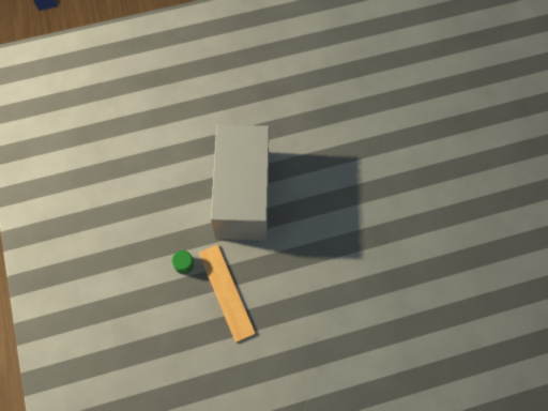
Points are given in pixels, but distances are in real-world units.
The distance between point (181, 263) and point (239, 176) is 12 cm.
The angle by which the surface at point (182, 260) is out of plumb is 90°.
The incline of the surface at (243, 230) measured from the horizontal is 90°.
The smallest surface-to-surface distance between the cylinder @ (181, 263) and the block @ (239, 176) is 3 cm.
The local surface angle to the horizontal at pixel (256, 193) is 0°.
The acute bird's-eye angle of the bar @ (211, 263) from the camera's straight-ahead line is 26°.
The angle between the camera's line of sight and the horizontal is 70°.
